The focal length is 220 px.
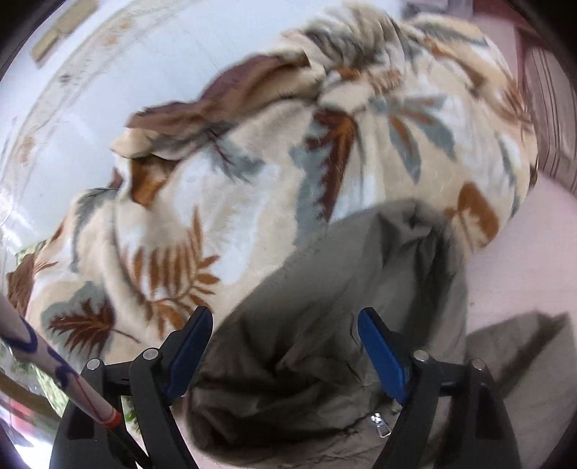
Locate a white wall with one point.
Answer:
(144,65)

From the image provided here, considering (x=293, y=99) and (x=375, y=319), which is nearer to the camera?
(x=375, y=319)

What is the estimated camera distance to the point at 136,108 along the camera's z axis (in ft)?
0.854

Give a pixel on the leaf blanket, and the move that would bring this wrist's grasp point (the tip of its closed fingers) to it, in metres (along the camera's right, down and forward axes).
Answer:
[273,173], offset (-0.011, -0.103, 0.061)

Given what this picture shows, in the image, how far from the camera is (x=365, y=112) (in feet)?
0.619

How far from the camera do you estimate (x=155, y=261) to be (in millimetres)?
193

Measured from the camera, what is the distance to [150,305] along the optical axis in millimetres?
180

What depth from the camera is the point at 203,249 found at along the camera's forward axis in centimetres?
20.8

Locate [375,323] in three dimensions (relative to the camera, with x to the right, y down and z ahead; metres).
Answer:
(0.041, 0.034, 0.090)

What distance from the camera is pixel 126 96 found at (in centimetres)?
23.6

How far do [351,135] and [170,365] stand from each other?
217 mm

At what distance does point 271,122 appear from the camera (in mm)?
191

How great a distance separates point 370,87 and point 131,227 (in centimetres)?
32.1

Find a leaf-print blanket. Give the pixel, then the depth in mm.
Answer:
[252,188], 195 mm

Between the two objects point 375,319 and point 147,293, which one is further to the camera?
point 147,293

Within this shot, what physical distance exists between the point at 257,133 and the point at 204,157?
0.059 m

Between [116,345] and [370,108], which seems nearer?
[116,345]

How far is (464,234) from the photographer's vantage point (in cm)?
19.9

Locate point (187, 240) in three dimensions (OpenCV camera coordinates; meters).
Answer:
(-0.098, -0.008, 0.207)

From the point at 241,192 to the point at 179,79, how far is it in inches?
11.09
